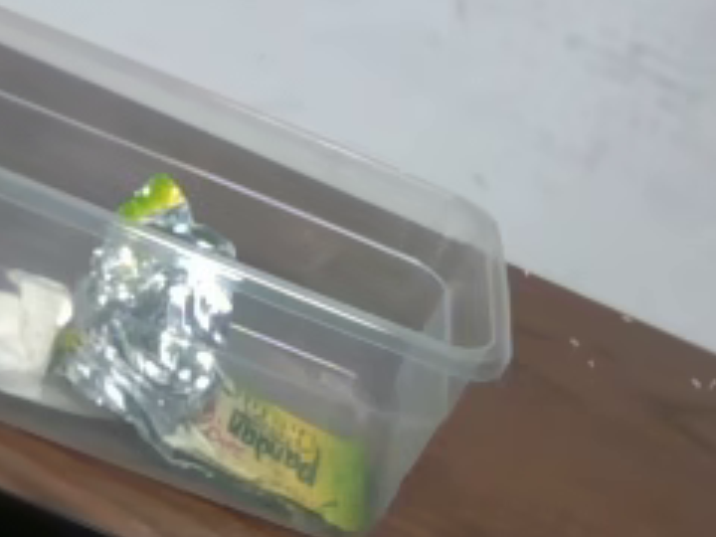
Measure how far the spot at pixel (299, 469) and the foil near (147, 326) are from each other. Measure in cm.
7.4
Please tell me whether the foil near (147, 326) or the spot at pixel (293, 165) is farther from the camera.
spot at pixel (293, 165)
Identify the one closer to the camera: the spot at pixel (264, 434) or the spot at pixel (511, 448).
spot at pixel (264, 434)
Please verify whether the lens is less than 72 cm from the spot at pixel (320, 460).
Yes.
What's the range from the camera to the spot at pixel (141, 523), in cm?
32.3
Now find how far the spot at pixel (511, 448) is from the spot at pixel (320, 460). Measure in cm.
14.9
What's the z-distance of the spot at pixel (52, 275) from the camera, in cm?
30.5
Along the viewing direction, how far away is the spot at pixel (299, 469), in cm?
33.4
